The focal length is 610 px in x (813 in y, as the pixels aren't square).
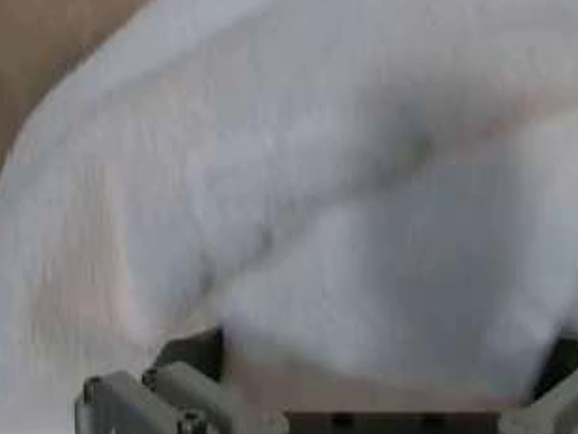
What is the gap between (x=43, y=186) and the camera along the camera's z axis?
0.686 feet

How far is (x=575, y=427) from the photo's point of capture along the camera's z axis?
13.7 cm

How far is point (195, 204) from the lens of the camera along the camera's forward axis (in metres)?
0.209

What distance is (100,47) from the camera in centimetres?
24.4

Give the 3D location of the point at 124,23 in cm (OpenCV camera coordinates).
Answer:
(-6.4, -5.7, 24.0)

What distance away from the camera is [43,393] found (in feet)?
0.704

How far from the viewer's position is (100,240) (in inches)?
8.28

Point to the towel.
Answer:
[449,154]

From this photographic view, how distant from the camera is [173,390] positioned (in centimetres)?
15.9

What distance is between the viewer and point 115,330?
0.710ft

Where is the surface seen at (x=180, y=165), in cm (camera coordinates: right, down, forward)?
(-3.6, -1.3, 20.9)
